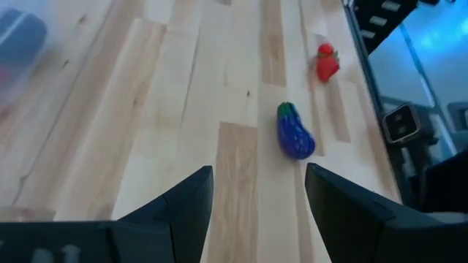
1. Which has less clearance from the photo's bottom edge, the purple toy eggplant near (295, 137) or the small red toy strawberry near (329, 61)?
The purple toy eggplant.
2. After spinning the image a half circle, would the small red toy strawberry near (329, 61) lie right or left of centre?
Left.
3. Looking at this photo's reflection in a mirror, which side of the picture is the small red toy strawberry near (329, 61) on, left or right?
Left.
